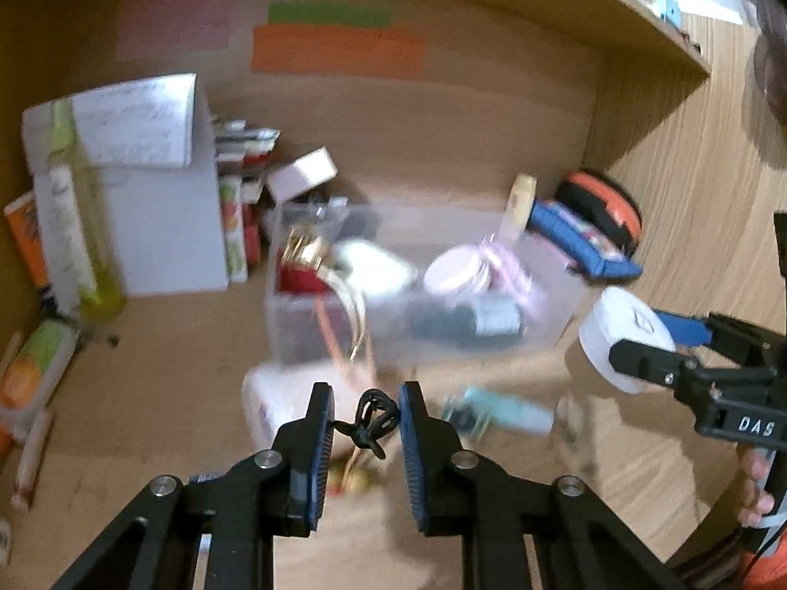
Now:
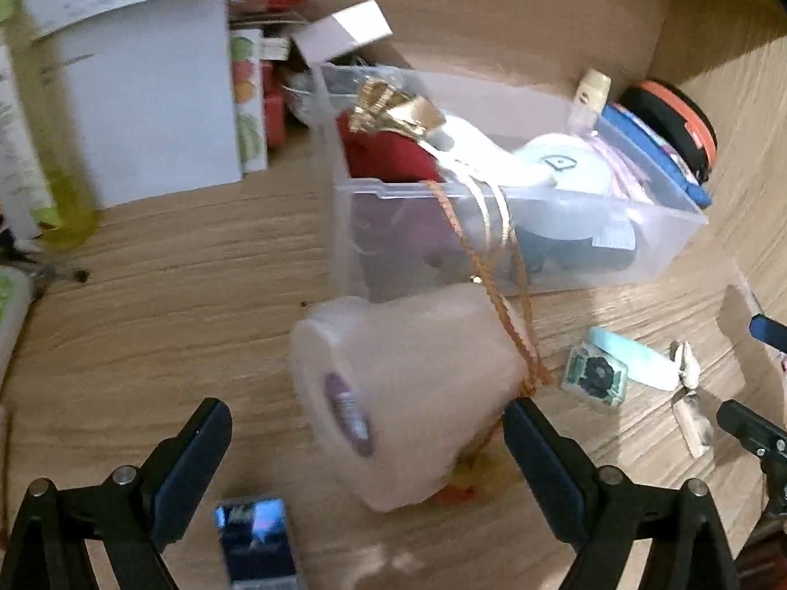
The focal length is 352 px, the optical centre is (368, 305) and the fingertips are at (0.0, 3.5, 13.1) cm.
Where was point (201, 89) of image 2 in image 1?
[201, 222]
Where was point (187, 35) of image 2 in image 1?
[191, 183]
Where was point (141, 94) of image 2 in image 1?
[160, 220]
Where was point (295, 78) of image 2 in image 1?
[267, 212]
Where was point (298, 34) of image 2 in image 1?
[270, 178]
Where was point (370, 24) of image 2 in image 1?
[320, 169]
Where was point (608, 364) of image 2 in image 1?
[473, 411]
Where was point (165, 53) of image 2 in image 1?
[176, 194]
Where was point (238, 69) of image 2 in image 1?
[226, 207]
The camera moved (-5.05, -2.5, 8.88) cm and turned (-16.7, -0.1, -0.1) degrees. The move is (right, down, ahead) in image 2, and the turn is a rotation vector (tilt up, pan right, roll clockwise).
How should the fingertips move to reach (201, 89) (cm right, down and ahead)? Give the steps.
Same point in image 1: (201, 222)
Lens distortion: too large to triangulate
Depth by eye ≈ 17.2 cm
Right of the camera ≈ -10.4 cm
Down from the camera ≈ -13.5 cm
From the fingertips = (right, down, depth) - fingertips = (-10.4, -13.5, 17.2) - (0.0, 3.5, 13.1) = (-10.4, -17.0, 4.1) cm
Would the fingertips close on that exact spot? no
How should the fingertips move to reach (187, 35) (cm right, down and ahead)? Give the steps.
Same point in image 1: (191, 183)
Lens distortion: too large to triangulate
Depth by eye ≈ 13.8 cm
Right of the camera ≈ -10.5 cm
Down from the camera ≈ -15.7 cm
From the fingertips = (right, down, depth) - fingertips = (-10.5, -15.7, 13.8) - (0.0, 3.5, 13.1) = (-10.5, -19.2, 0.7) cm
Would the fingertips close on that exact spot? no
